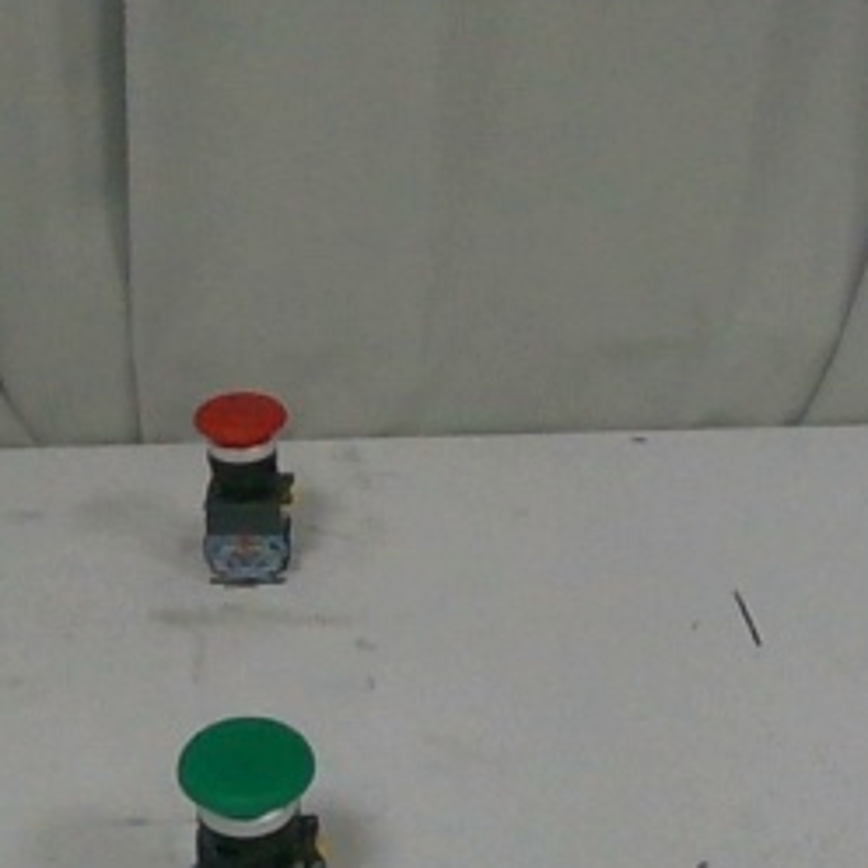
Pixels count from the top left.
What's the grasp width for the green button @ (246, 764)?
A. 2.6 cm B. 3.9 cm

B.

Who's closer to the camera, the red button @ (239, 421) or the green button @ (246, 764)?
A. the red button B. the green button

B.

